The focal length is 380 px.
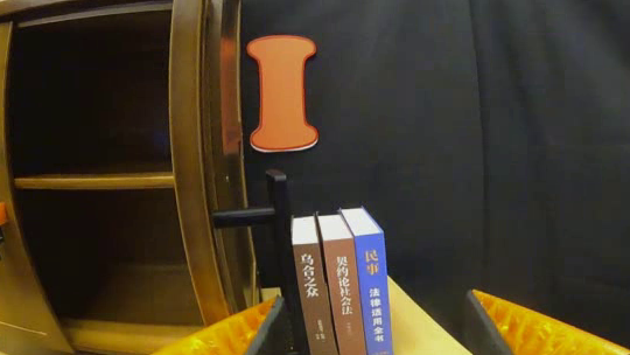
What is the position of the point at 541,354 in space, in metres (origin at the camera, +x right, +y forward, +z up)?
(0.067, 0.090, -0.067)

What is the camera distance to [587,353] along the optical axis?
0.262 ft

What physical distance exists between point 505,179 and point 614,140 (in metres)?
0.35

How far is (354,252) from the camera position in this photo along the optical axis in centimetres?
49.7

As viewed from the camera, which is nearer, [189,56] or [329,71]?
[189,56]

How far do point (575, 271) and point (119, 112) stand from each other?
44.50 inches

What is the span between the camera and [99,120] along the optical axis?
2.453 feet

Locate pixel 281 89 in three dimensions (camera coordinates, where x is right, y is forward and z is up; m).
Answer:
(-0.093, 0.976, 0.265)

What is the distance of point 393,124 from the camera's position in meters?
0.99

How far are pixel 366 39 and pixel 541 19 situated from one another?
49.4 centimetres

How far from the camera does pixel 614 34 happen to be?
0.56 m

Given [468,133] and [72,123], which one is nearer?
[72,123]

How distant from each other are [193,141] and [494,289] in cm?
109.7

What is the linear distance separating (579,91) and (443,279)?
2.304 ft

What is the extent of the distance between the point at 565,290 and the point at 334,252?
0.65 m

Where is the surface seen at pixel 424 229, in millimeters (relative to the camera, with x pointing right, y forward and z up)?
(303, 1016, -173)

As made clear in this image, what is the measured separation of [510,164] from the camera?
0.91 metres

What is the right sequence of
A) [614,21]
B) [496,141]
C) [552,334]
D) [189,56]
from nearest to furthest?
[552,334] < [189,56] < [614,21] < [496,141]

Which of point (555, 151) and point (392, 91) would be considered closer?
point (555, 151)

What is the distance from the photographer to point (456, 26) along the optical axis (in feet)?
3.17

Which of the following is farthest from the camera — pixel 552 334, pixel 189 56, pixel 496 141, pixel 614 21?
pixel 496 141

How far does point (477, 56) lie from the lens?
39.39 inches

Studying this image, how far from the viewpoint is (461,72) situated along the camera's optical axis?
97.6 cm
